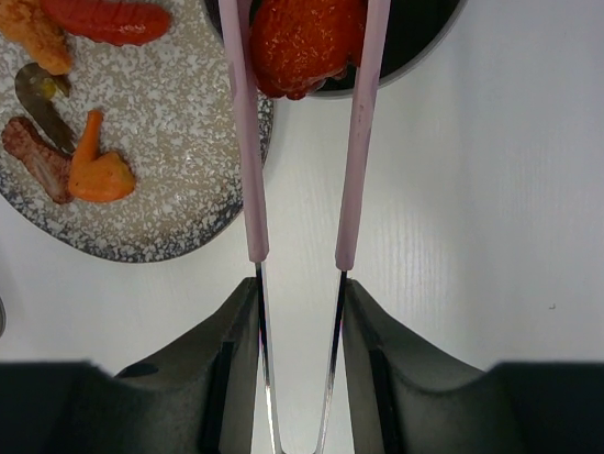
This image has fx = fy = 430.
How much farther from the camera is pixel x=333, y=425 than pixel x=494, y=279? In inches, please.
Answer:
3.2
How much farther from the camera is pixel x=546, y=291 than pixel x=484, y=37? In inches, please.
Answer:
1.9
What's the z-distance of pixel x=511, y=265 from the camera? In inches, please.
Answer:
13.0
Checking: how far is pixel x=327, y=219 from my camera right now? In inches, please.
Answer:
13.6
